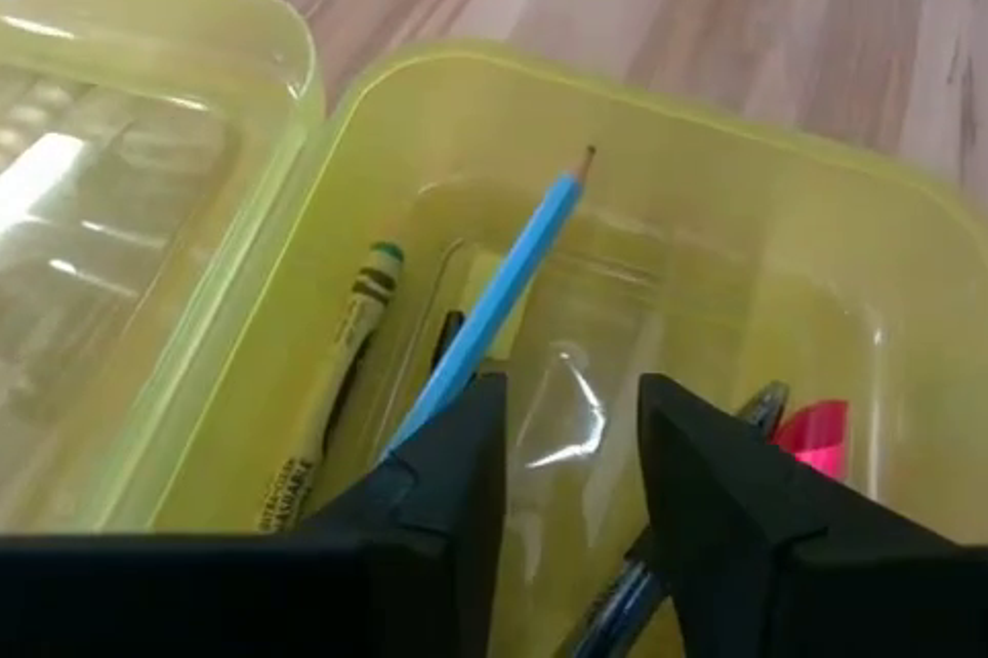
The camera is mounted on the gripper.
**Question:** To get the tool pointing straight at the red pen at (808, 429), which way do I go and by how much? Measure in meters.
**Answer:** right by 0.051 meters, then down by 0.020 meters

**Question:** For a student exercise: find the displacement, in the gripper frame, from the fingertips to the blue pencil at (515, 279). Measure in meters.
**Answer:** left by 0.011 meters, then up by 0.010 meters, then forward by 0.039 meters

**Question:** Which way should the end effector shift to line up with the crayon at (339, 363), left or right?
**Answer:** left

